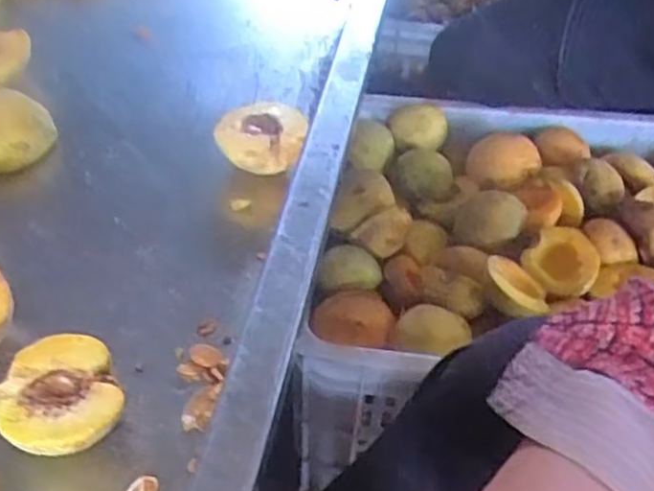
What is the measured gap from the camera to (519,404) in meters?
0.275

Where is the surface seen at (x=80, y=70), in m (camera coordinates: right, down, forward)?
(-0.202, -0.144, 0.587)

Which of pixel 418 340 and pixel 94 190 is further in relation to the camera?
pixel 418 340

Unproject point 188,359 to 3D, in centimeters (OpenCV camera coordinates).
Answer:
(-7.6, 6.2, 39.6)

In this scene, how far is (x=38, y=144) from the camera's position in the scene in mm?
507

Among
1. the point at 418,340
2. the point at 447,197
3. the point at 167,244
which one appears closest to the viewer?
the point at 167,244

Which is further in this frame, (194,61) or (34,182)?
(194,61)

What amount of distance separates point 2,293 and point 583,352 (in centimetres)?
29.5

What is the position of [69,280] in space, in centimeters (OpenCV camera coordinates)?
(-15.8, 2.1, 43.6)

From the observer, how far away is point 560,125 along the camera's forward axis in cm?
79.7

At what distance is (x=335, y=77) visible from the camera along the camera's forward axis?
0.503m

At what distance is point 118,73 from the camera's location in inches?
23.51

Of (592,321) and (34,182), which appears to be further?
(34,182)

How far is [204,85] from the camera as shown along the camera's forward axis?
1.918 ft

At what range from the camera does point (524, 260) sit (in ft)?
2.162

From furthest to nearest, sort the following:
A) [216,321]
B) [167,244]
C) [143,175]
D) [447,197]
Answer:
[447,197], [143,175], [167,244], [216,321]

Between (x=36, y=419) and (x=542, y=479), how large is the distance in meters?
0.226

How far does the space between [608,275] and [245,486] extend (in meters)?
0.481

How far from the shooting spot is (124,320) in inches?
16.31

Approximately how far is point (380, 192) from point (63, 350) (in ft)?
1.320

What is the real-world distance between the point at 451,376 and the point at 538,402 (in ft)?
0.317

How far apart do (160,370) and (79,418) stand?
0.202 ft

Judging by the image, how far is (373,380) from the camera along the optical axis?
1.936 feet
